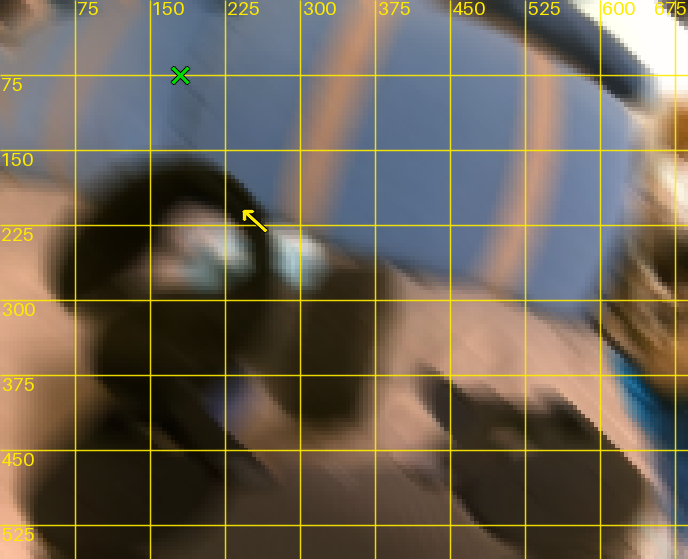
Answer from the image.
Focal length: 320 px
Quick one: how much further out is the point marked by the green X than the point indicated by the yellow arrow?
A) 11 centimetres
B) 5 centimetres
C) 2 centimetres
A) 11 centimetres
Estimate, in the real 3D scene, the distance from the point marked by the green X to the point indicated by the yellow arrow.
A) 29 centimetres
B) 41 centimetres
A) 29 centimetres
